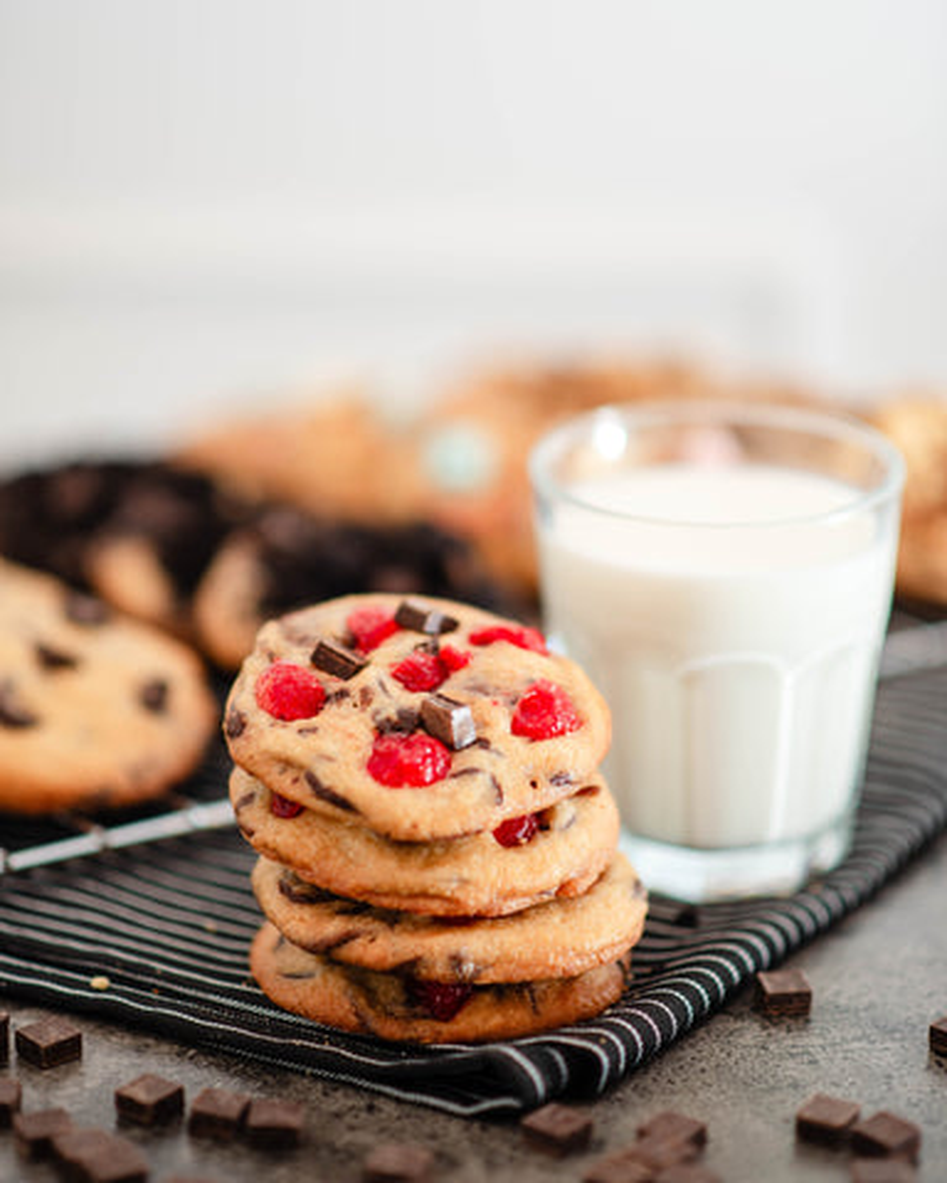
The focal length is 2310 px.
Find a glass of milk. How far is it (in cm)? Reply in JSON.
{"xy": [723, 624], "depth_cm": 48.4}
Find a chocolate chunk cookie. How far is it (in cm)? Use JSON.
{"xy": [413, 718], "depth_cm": 42.4}
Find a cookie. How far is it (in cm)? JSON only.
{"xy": [452, 940], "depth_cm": 42.1}
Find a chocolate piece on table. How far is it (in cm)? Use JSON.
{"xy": [558, 1130], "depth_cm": 41.0}
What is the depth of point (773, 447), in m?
0.543
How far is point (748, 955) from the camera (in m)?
0.470
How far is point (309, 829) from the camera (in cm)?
42.2
